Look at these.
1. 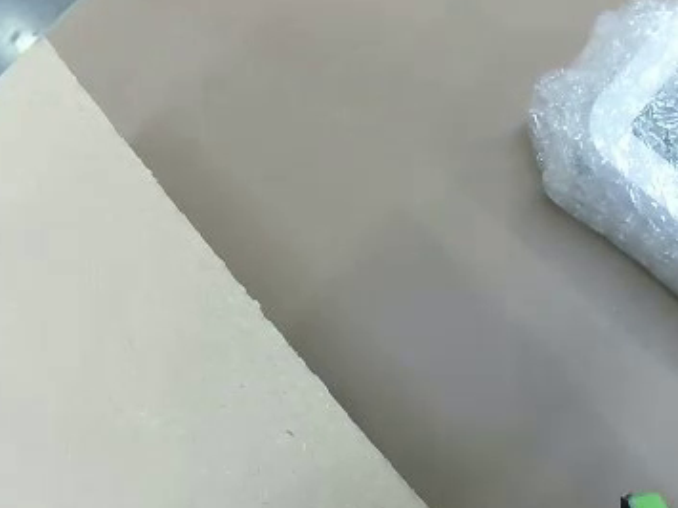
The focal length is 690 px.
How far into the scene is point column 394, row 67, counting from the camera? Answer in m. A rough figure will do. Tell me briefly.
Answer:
Approximately 0.25 meters.
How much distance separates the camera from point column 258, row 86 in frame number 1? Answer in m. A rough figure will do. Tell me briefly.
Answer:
It's 0.26 meters away.
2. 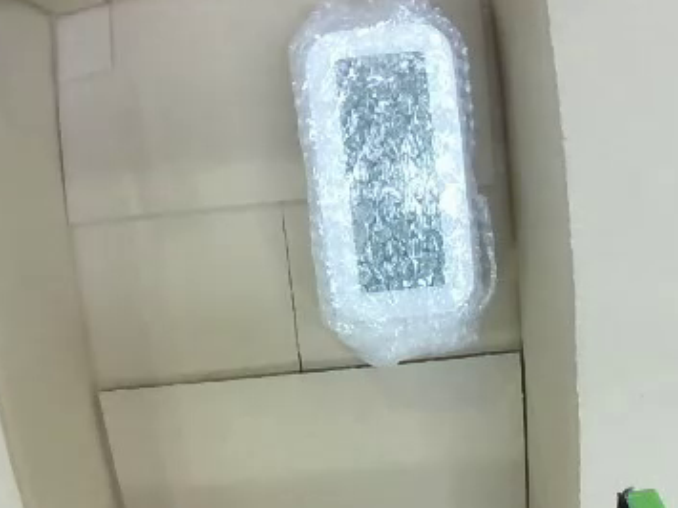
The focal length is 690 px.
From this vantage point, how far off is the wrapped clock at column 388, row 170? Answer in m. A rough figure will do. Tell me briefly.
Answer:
Approximately 0.32 meters.
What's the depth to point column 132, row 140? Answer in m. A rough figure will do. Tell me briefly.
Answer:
It's 0.38 meters away.
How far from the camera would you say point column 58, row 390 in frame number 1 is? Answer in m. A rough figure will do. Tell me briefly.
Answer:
Maybe 0.16 meters.
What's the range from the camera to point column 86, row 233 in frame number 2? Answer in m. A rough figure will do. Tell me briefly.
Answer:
That's 0.38 meters.
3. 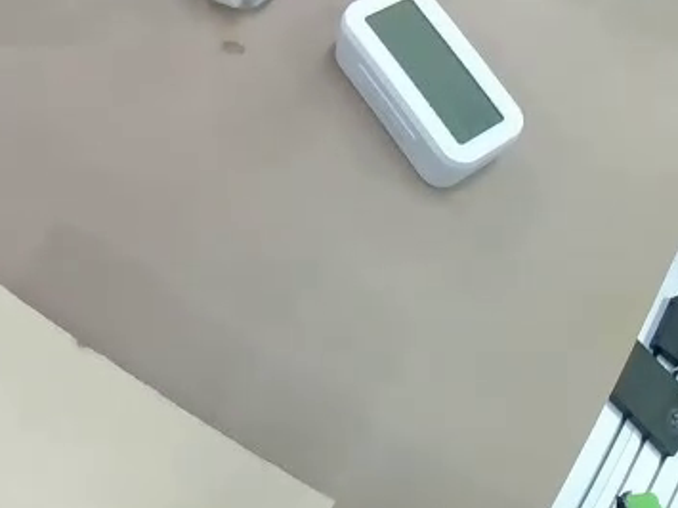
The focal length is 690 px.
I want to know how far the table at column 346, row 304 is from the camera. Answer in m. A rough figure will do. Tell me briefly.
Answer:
Depth: 0.40 meters.
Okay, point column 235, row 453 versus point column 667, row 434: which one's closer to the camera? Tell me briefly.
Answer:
point column 235, row 453
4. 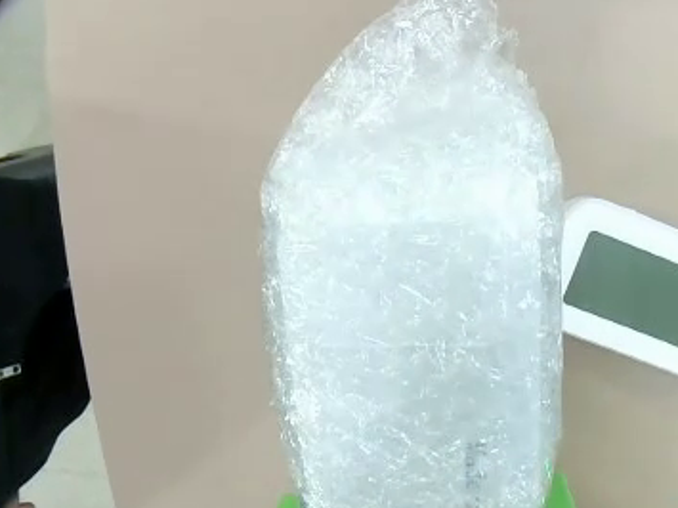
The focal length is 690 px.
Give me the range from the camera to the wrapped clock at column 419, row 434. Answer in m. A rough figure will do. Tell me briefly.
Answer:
About 0.12 meters.
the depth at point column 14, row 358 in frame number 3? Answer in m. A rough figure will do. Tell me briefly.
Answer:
It's about 0.26 meters away.
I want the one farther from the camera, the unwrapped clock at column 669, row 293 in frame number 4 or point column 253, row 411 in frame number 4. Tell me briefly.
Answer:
The more distant is point column 253, row 411 in frame number 4.
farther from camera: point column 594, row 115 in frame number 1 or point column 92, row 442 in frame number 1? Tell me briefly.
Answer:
My answer is point column 594, row 115 in frame number 1.
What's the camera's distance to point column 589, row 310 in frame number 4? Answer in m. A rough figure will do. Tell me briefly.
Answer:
It's roughly 0.34 meters from the lens.
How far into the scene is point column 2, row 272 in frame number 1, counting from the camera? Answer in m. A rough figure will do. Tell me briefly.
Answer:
I'd say 0.17 meters.
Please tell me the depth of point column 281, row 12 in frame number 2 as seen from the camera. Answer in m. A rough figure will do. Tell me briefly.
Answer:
It's roughly 0.36 meters from the lens.
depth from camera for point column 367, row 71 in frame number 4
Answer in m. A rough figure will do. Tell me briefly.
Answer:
Looks like 0.12 meters.
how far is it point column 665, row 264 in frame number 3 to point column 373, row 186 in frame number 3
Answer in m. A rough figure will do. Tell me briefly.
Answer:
My estimate is 0.21 meters.
